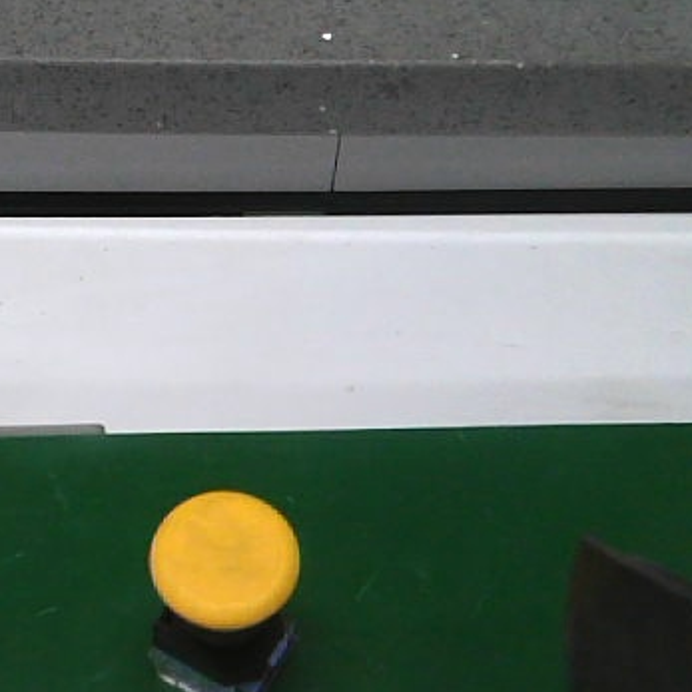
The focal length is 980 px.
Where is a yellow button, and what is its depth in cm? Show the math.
Pixel: (222, 551)
Edge pixels: (150, 560), (298, 560)
Span in pixels = 298 - 150 = 148 px
Physical span ≈ 3.8 cm
Depth = focal length · physical span / span in pixels = 980 · 3.8 / 148 = 25.2 cm
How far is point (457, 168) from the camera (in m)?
0.50
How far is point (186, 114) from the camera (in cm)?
46.6
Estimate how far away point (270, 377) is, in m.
0.45
